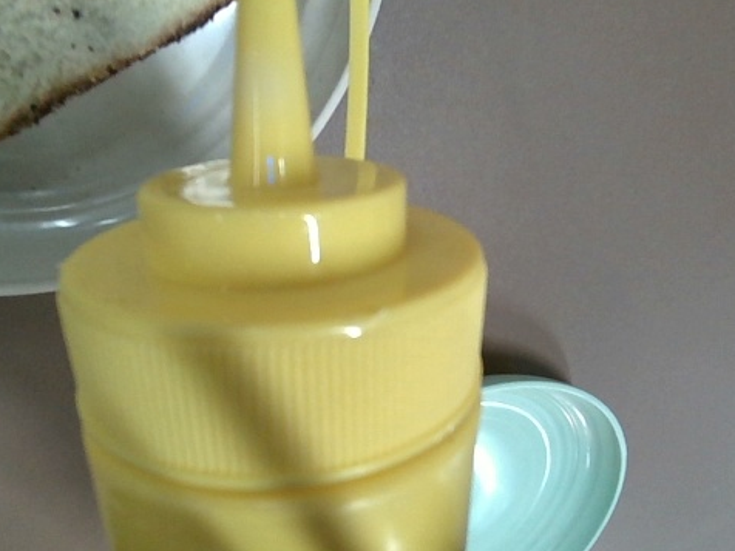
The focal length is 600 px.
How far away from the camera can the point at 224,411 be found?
2.34 inches

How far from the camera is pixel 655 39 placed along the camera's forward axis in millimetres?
233

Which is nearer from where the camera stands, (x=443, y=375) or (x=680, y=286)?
(x=443, y=375)

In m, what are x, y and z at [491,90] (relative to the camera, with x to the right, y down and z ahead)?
(0.044, -0.066, 0.217)

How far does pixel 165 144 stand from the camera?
0.174 meters

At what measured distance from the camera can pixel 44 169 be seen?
0.548 feet

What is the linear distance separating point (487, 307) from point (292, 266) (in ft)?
0.676

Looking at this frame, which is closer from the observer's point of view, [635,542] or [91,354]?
[91,354]

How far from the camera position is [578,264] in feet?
0.888

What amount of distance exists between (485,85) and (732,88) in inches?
4.83

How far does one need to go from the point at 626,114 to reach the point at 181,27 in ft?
0.575

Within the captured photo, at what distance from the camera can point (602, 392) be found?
0.321 metres

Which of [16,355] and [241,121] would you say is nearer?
[241,121]

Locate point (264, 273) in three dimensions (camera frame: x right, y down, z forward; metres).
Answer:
(-0.011, 0.000, 0.063)

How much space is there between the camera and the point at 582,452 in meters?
0.316

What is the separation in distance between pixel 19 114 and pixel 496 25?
0.490ft

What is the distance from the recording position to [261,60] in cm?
7.6
